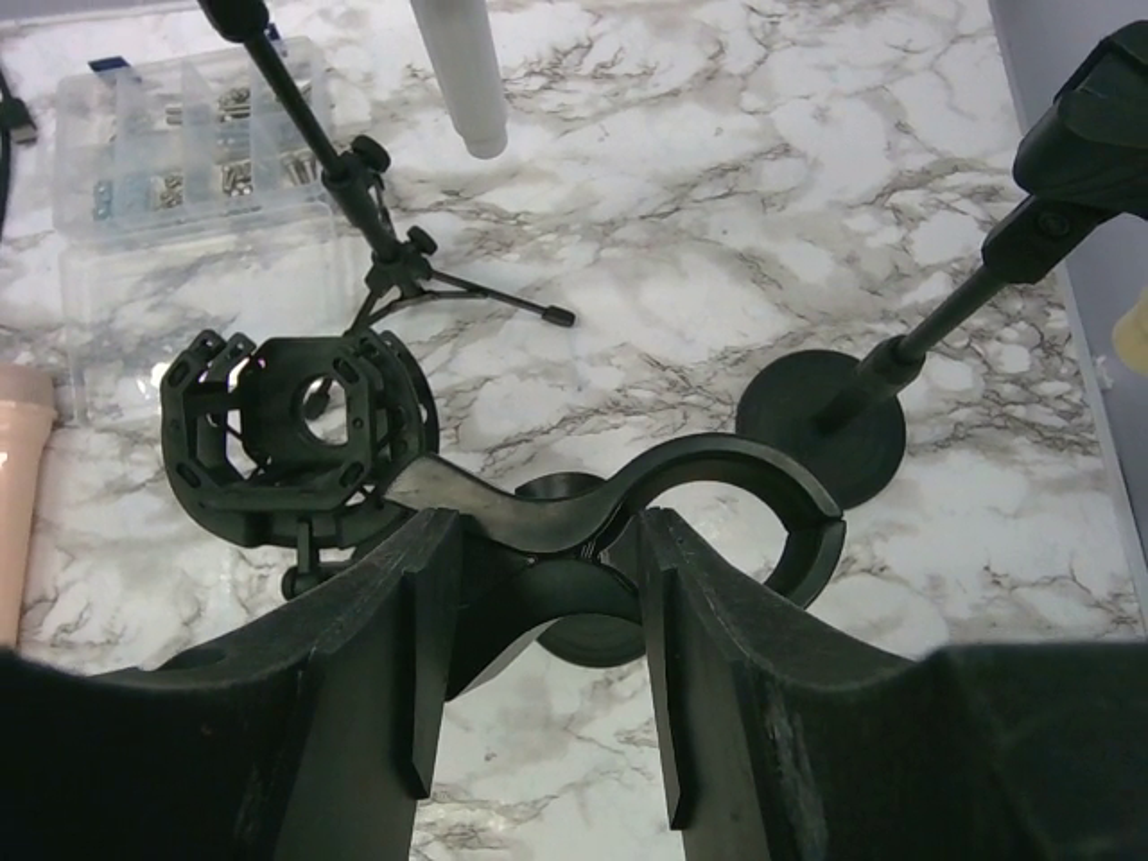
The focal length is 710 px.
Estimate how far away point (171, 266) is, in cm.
52.9
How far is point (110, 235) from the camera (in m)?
0.531
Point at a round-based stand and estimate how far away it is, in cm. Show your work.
Pixel: (854, 461)
Edges: (762, 372), (897, 467)
Apparent size = sqrt((897 - 762)^2 + (467 - 372)^2) = 165 px
True size: about 10.5 cm
Depth = focal length * true size / apparent size = 710 * 10.5 / 165 = 45.2 cm
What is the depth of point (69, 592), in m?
0.476
